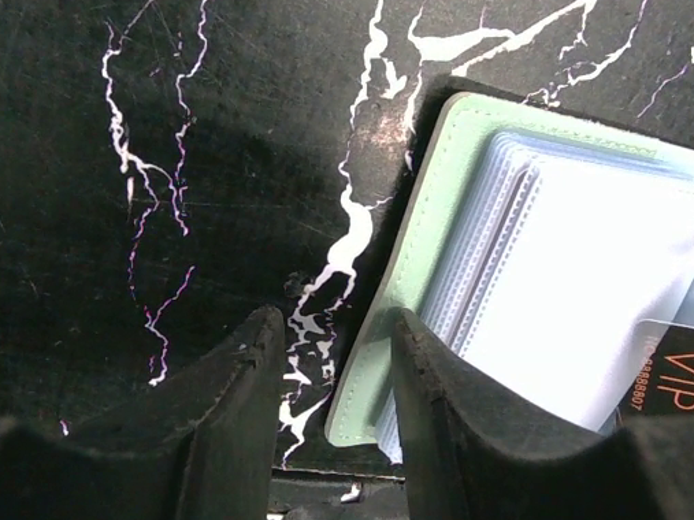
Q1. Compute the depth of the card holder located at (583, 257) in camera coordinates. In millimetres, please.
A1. 138

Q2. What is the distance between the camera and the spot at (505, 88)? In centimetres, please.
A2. 13.1

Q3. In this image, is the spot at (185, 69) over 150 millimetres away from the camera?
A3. nope

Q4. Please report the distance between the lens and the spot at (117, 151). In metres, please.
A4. 0.122

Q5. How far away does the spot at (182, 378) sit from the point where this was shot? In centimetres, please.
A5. 9.6

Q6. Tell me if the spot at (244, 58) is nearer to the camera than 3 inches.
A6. nope

